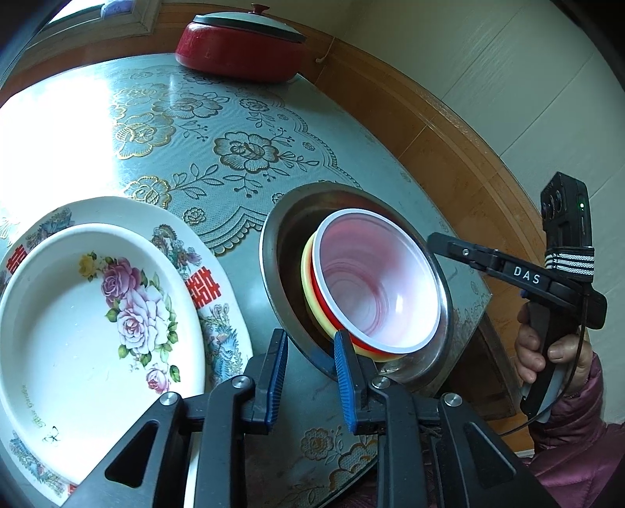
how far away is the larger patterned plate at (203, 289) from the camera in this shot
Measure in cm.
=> That's 12.4 centimetres.
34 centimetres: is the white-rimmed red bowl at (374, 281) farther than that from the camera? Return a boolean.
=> false
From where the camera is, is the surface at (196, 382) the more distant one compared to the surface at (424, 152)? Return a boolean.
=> false
